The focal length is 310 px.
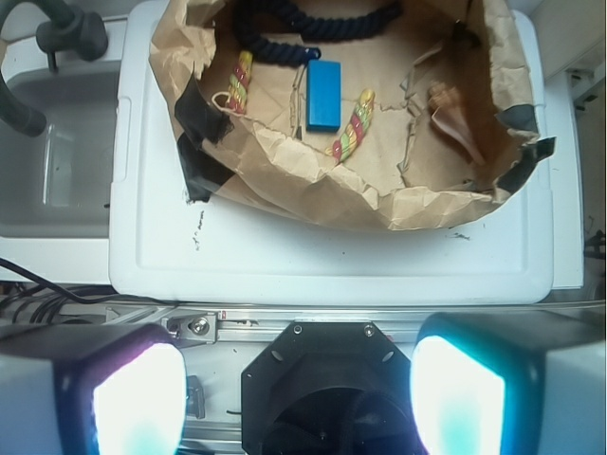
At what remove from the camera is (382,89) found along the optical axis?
0.285 meters

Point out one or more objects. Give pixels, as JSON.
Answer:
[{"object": "grey bin", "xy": [57, 160]}]

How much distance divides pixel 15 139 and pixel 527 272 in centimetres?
52.3

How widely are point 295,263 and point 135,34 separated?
0.883 feet

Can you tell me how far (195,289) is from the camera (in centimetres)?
27.5

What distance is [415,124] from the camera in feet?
0.926

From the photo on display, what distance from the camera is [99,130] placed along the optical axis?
0.297 meters

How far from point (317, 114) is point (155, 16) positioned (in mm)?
187

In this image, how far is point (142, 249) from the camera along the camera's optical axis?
278mm

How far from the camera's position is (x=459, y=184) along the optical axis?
0.279 m

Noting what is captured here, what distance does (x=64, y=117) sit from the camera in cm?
29.9

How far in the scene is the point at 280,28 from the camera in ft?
0.900

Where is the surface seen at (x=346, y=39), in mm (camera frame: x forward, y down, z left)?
(286, -182, -55)

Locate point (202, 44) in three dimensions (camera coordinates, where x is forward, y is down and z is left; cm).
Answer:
(19.6, -12.2, 5.6)

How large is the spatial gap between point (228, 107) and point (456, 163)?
212 millimetres
